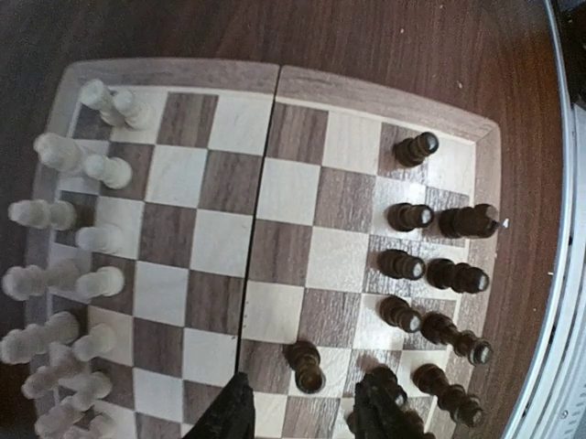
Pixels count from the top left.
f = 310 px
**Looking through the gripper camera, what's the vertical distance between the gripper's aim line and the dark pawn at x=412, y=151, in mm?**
up: 62

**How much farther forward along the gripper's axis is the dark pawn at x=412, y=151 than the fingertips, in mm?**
83

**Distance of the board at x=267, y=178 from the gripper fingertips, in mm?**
98

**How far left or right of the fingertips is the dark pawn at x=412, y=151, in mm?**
right: 53

